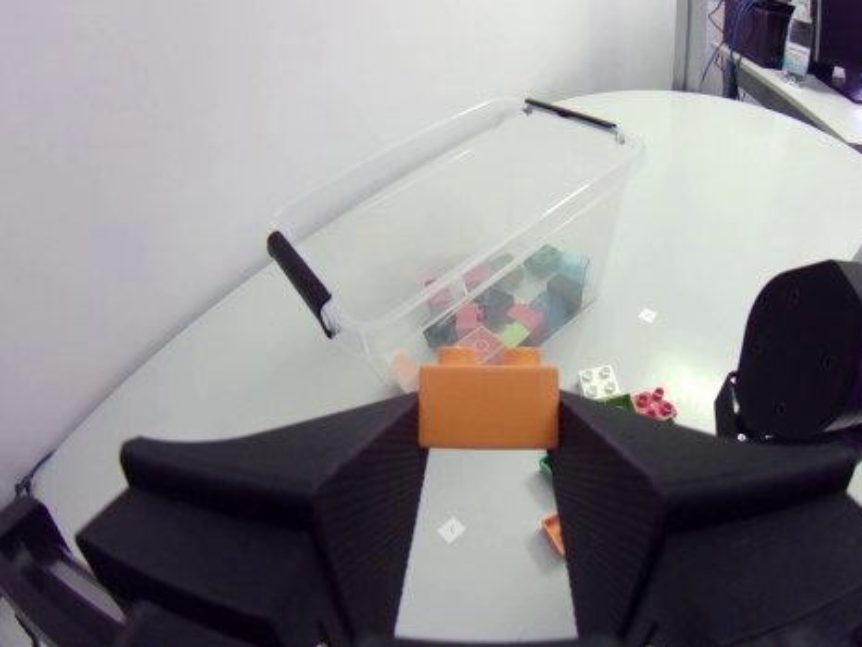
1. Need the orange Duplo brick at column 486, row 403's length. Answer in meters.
about 0.031 m
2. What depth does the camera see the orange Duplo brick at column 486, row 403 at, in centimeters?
about 9.2 cm
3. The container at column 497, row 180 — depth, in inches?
about 18.1 in
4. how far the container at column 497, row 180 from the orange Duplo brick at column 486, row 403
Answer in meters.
about 0.395 m
